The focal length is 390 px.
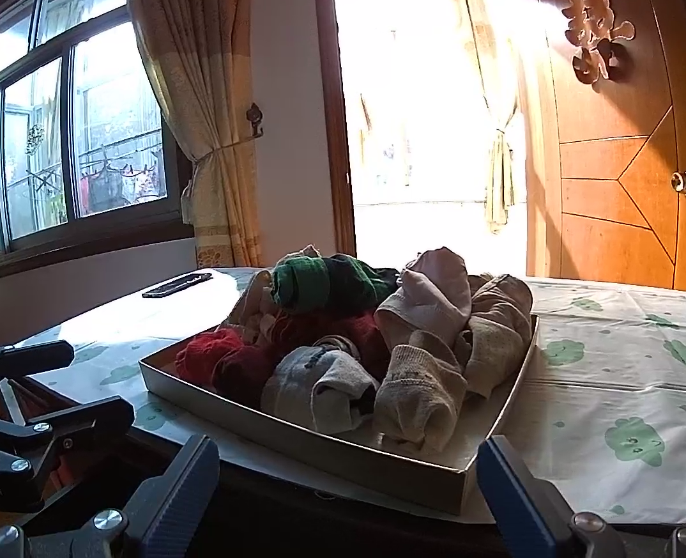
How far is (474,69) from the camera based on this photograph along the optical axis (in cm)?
265.1

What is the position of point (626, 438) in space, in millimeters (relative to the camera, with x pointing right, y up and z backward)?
(206, -106, -211)

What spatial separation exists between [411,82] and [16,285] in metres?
2.901

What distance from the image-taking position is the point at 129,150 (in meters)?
1.426

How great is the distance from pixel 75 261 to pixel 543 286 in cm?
167.5

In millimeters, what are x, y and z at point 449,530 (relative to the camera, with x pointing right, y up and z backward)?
(55, -125, -164)

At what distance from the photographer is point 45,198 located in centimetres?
147.6

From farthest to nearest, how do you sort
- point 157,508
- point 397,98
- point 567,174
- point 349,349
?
point 397,98 > point 567,174 > point 349,349 > point 157,508

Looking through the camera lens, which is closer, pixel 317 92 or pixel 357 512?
pixel 357 512

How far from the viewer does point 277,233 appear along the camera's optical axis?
4.727 feet

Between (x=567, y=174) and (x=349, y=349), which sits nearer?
(x=349, y=349)

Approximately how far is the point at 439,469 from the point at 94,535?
6.10 inches

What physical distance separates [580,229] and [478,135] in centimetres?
203.5

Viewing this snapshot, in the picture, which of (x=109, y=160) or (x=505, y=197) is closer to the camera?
(x=109, y=160)

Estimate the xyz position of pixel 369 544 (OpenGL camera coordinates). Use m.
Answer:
(0.015, -0.142, -0.177)

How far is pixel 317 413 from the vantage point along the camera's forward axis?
0.239 meters

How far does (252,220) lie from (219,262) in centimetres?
20.0

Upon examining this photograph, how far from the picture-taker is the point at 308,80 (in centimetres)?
131.2

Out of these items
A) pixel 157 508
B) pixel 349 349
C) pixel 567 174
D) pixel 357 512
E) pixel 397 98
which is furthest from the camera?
pixel 397 98

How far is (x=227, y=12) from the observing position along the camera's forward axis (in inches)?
45.52

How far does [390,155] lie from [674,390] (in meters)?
2.858

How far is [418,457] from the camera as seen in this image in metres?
0.226

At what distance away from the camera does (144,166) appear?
144.0cm
